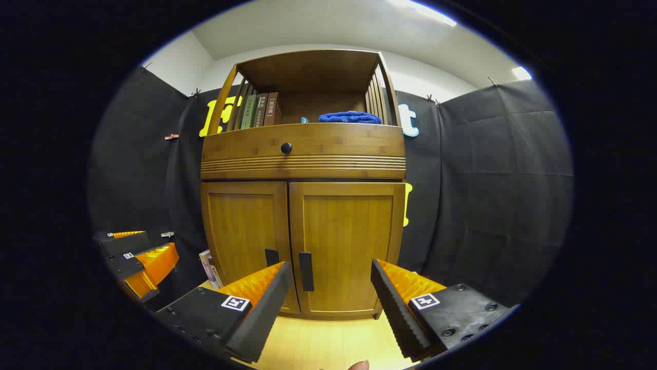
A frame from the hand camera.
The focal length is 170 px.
When you look at this photo, can you tell me which of the two, the knobbed drawer @ (303, 149) or the folded blue towel @ (350, 117), is positioned farther away from the camera that took it?
Answer: The folded blue towel.
So how far away from us is point (327, 313) in this picture in mm?
Answer: 377 millimetres.
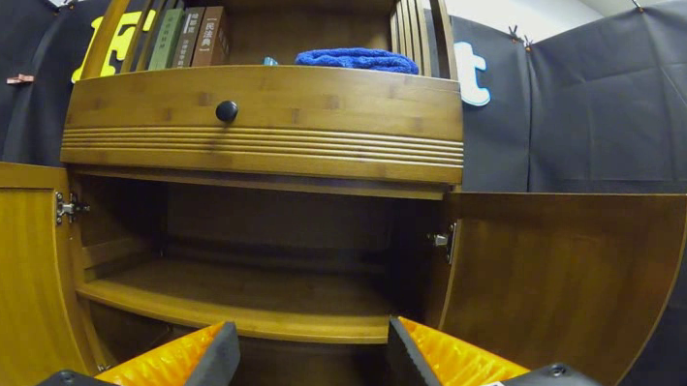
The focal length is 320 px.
When you look at this photo, can you tell me which of the two, the shoe cabinet @ (268, 120) or point (224, 341), is positioned farther away from the camera that took it?
Answer: The shoe cabinet @ (268, 120).
So how far away from us is point (495, 68) in this picture in mm?
Answer: 1045 millimetres.
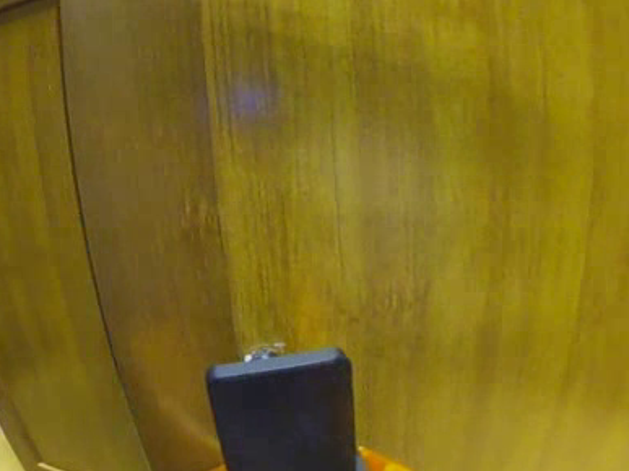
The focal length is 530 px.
When you look at this photo, can you tell me which of the two, point (17, 179) or point (306, 465), is positioned farther away from the camera that took it?
Answer: Point (17, 179).
So how far away from us is point (20, 171) in this picture in mm?
Answer: 288 millimetres.
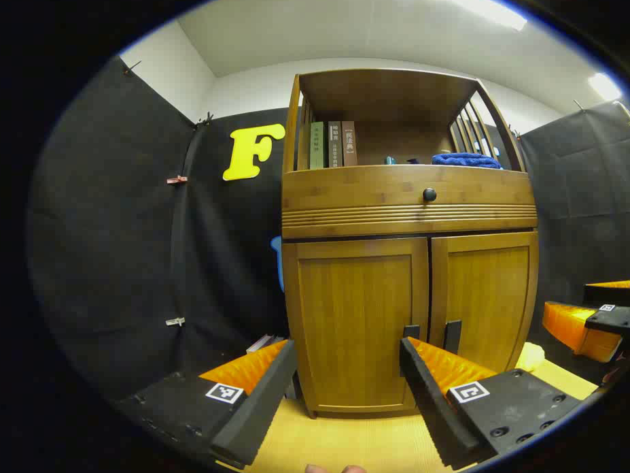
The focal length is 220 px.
When you look at this photo, can you tell me which of the two, the closed shoe cabinet @ (406, 263) or point (390, 89), is positioned farther away from the camera that took it?
Answer: Point (390, 89).
So how far away from us is point (173, 203) in this picture in mm?
Answer: 875 millimetres.
